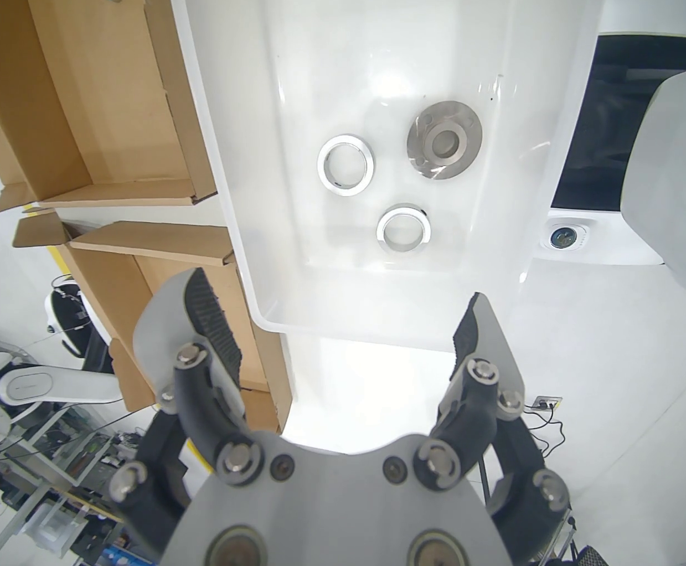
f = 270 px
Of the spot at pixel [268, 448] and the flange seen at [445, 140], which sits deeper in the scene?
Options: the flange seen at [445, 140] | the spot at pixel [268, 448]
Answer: the flange seen at [445, 140]
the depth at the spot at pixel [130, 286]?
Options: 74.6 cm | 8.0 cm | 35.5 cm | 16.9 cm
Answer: 35.5 cm
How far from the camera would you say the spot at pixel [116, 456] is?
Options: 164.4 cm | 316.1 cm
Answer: 316.1 cm
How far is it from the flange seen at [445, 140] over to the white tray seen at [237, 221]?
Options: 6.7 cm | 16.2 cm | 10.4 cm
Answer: 16.2 cm
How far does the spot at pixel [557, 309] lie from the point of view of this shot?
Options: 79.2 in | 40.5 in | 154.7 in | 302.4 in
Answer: 40.5 in
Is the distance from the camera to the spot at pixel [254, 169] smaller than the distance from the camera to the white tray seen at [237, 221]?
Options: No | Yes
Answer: No
